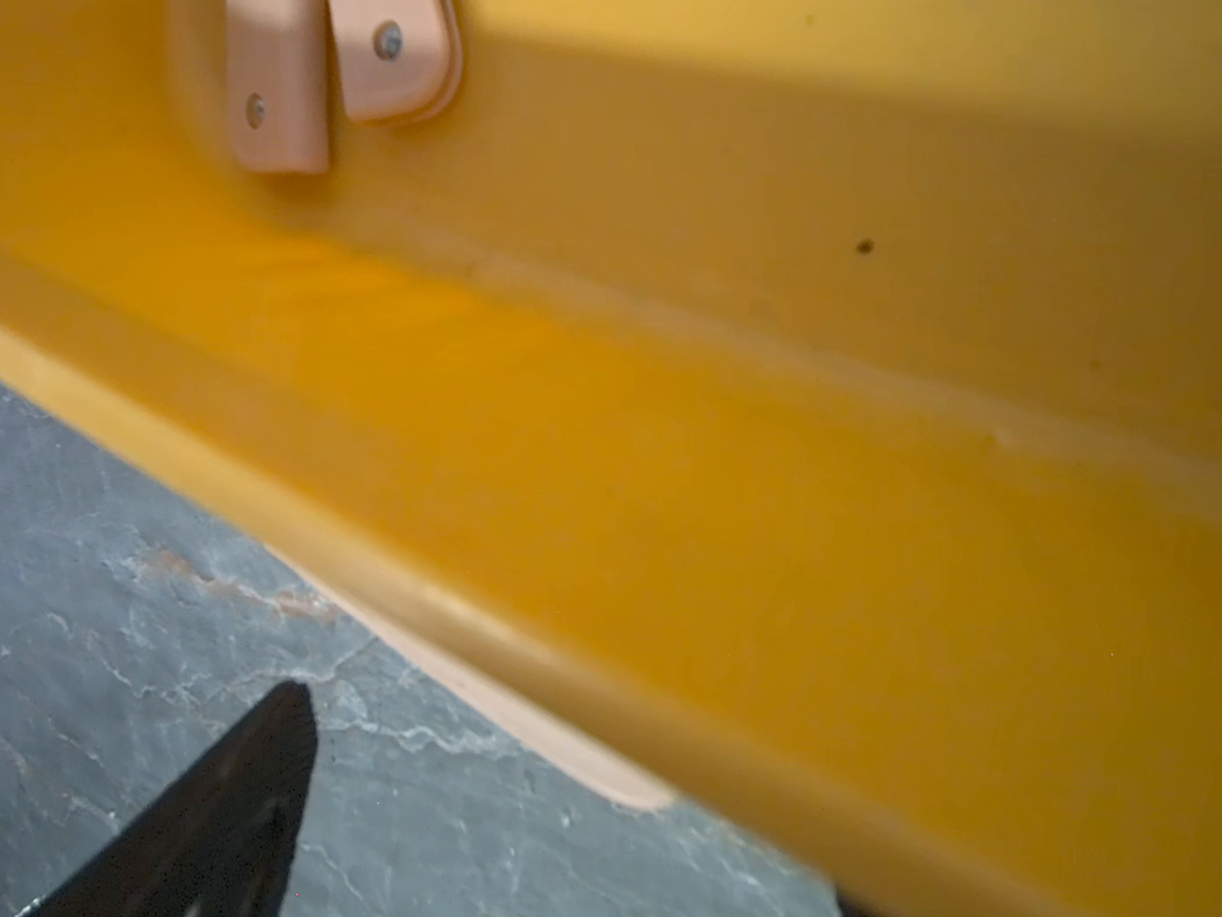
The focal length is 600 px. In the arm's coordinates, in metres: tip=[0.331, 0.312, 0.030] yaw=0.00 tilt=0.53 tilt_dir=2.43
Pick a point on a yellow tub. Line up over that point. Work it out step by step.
Yellow tub: pixel (818, 383)
Going straight down, the gripper lands at: (589, 665)
Offset right in the picture ≈ 0.035 m
Offset up in the picture ≈ 0.051 m
Picture right, in the arm's axes = (cos(yaw), sin(yaw)) = (cos(0.00), sin(0.00)) = (1.000, 0.000)
Picture up, in the arm's axes = (-sin(yaw), cos(yaw)) = (0.000, 1.000)
Move = offset right * picture right + offset up * picture up = 0.035 * (1.000, 0.000) + 0.051 * (0.000, 1.000) = (0.035, 0.051) m
Goal = tip + move = (0.331, 0.312) + (0.035, 0.051) = (0.366, 0.363) m
Length of the move = sqrt(0.035^2 + 0.051^2) = 0.062 m
Lined up before moving (within 0.02 m)? 0.062 >= 0.02, so no
